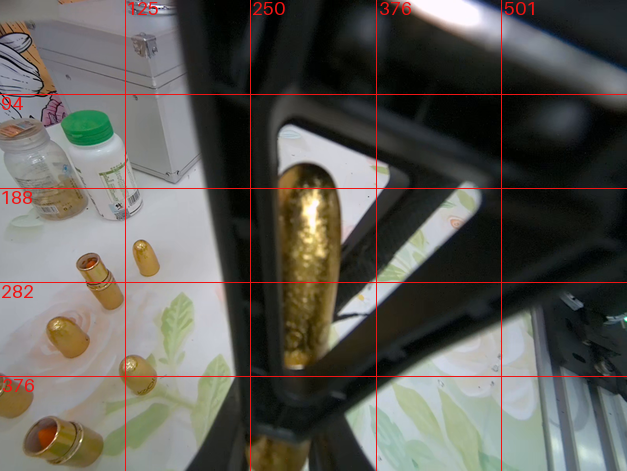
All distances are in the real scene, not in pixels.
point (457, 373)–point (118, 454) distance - 0.284 m
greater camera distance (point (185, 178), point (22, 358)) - point (185, 178)
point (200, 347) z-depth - 0.228 m
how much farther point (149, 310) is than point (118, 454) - 0.064 m
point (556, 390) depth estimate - 0.277 m
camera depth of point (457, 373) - 0.266 m
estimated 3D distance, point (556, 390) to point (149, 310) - 0.385 m
